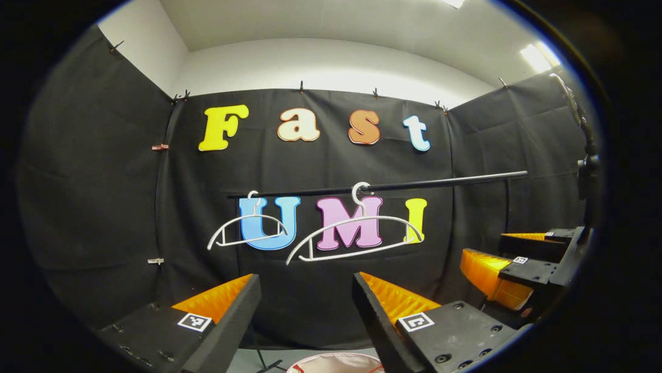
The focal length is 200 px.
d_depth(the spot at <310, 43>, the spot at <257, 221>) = 0.469 m.
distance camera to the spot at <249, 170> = 0.942 m.
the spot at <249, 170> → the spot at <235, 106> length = 0.487 m.
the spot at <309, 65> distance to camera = 1.274 m.
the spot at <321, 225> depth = 0.960 m.
